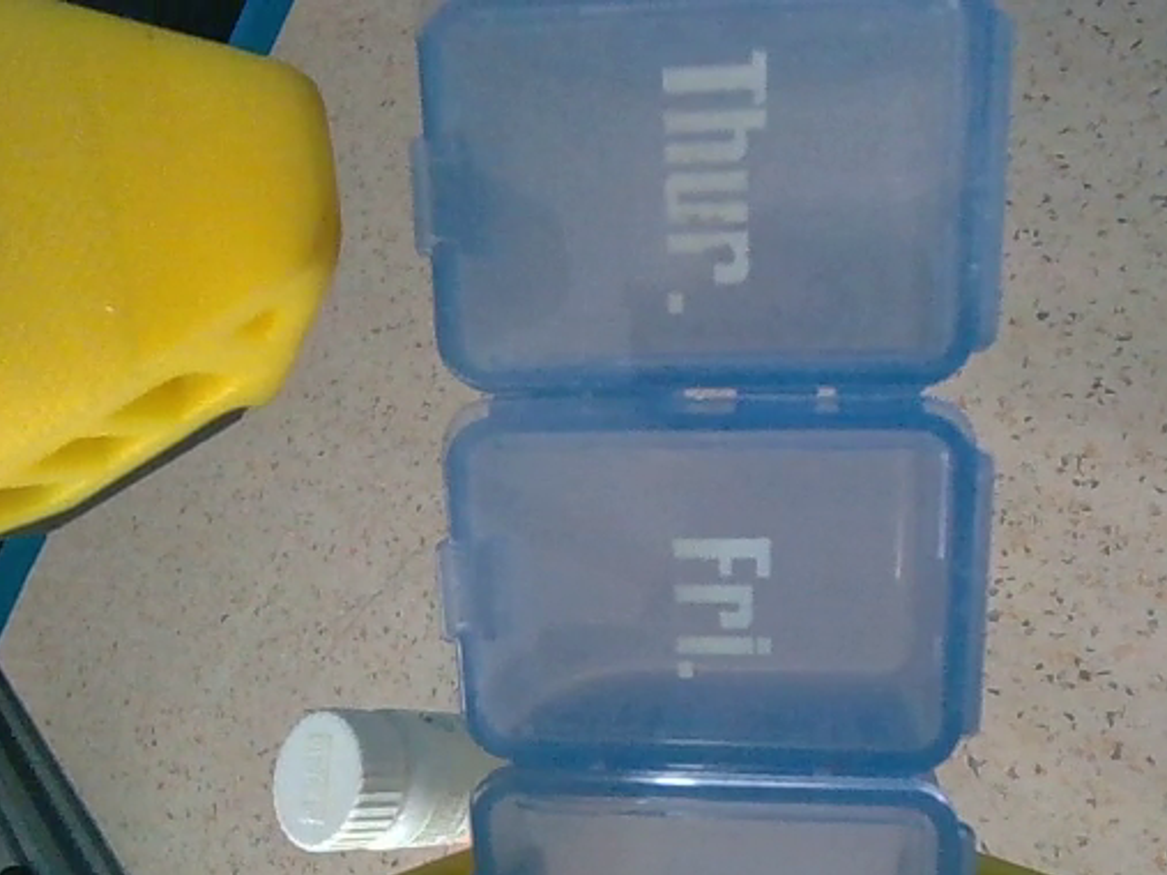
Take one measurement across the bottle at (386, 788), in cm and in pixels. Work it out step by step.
Actual span ≈ 4.1 cm
Edge pixels: (386, 710), (386, 848)
Apparent span = 848 − 710 = 138 px
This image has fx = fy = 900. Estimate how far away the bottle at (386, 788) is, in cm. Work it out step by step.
Depth = focal length × actual span ÷ apparent span = 900 × 4.1 ÷ 138 = 26.7 cm
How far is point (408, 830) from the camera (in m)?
0.27
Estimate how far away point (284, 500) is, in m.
0.44
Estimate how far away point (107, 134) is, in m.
0.07
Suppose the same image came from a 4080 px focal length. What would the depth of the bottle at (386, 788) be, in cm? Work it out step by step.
Depth = focal length × actual span ÷ apparent span = 4080 × 4.1 ÷ 138 = 121.2 cm
